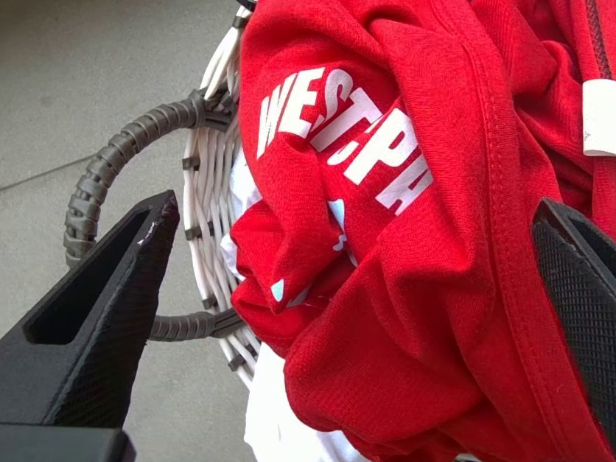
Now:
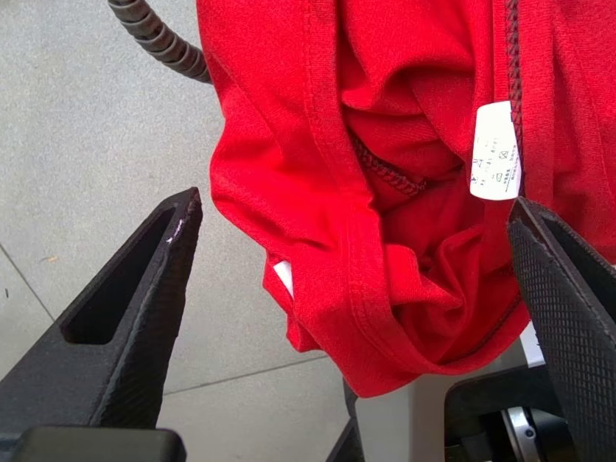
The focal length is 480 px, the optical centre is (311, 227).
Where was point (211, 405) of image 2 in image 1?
out of view
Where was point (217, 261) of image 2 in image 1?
[203, 429]
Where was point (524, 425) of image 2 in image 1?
out of view
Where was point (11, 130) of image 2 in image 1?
[25, 289]
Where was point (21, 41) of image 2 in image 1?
[49, 214]
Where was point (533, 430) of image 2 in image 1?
out of view
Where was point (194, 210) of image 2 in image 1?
on the gripper
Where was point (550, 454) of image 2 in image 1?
out of view
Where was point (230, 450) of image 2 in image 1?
out of view
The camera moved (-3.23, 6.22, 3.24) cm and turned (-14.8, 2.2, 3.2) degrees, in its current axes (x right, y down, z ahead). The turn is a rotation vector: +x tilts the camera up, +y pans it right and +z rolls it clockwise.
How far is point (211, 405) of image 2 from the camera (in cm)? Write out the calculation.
Same point in image 1: out of view, so can't triangulate
Depth by eye ≈ 78.9 cm
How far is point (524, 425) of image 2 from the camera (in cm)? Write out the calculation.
Same point in image 1: out of view, so can't triangulate
Depth by eye ≈ 47.3 cm
